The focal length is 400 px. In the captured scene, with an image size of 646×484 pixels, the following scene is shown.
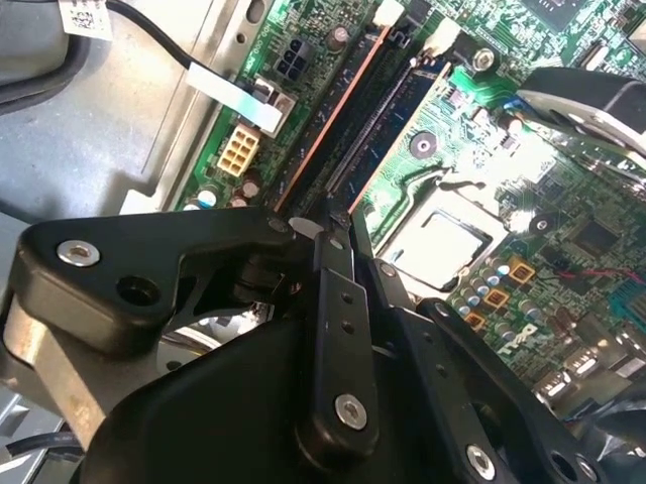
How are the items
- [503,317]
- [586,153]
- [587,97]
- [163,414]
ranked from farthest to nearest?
[503,317]
[586,153]
[587,97]
[163,414]

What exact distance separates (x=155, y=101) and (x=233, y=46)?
43mm

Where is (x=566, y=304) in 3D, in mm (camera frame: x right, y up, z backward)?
(136, -35, -220)

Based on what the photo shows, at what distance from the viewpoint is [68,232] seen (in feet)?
0.243

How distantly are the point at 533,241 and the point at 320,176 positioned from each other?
11.3 centimetres

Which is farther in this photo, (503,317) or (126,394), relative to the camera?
(503,317)

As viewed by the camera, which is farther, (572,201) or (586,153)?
(572,201)

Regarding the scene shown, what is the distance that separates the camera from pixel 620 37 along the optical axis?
15.4cm

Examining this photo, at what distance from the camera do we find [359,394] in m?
0.068

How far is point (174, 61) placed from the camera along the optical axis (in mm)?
167

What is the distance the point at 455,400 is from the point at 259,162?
121 millimetres

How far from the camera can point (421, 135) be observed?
169mm

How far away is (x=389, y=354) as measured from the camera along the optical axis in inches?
3.54

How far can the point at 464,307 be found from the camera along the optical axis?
0.210 meters

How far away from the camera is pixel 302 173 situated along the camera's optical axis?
0.537ft

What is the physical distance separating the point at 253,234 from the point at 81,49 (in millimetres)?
120

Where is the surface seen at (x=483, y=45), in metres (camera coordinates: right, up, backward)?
(0.063, 0.076, -0.154)

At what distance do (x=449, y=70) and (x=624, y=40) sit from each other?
7.2cm

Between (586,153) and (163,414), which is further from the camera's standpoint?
(586,153)

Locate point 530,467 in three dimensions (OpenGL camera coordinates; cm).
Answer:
(3.9, -4.2, -7.4)

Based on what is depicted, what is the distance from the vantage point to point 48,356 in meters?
0.067

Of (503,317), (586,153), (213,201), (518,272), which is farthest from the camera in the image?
(503,317)

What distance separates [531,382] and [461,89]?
0.625ft
